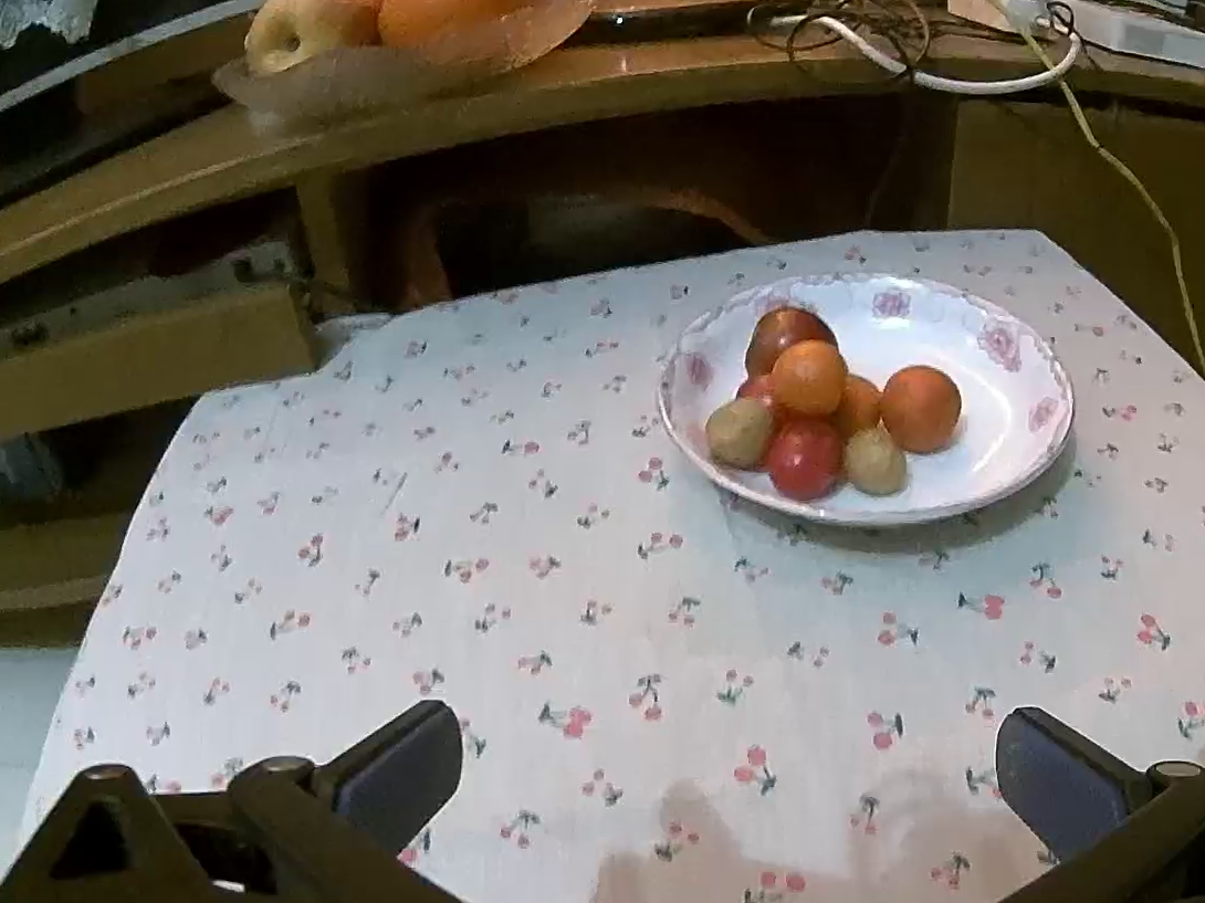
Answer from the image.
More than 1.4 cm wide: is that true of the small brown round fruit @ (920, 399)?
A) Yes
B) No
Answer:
A) Yes
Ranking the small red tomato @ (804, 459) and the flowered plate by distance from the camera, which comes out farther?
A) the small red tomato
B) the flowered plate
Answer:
B) the flowered plate
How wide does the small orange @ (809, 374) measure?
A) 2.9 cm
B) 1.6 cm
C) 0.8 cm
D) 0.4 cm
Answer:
A) 2.9 cm
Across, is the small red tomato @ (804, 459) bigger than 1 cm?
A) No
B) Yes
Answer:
B) Yes
